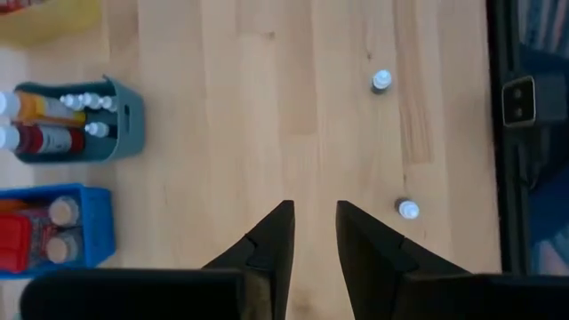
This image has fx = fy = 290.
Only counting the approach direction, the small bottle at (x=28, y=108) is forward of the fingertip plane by 0.234 metres.
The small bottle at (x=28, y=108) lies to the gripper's left.
